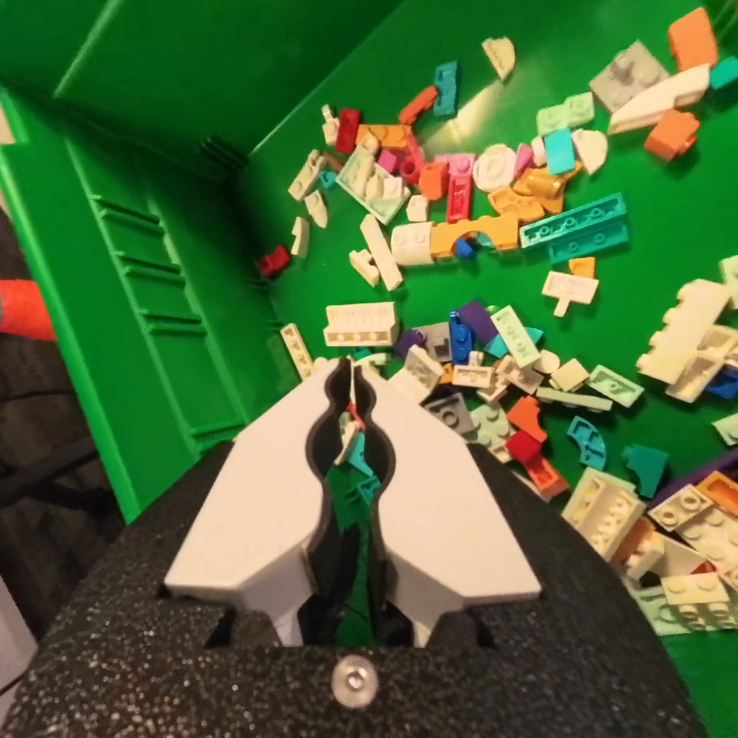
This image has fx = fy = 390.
- the spot at pixel [432, 473] z-depth (mm): 86
- camera-to-spot at pixel [678, 480] distance (mm): 135
- est. distance the spot at pixel [669, 281] to the spot at pixel [432, 473] (mm): 113
- 3D dist the spot at pixel [714, 332] to the spot at pixel [49, 98] (mm): 241
- farther of the spot at pixel [714, 332] and the spot at pixel [525, 107]: spot at pixel [525, 107]
- camera depth of the spot at pixel [49, 98] (mm): 148
- the spot at pixel [669, 281] range from camera (mm): 140
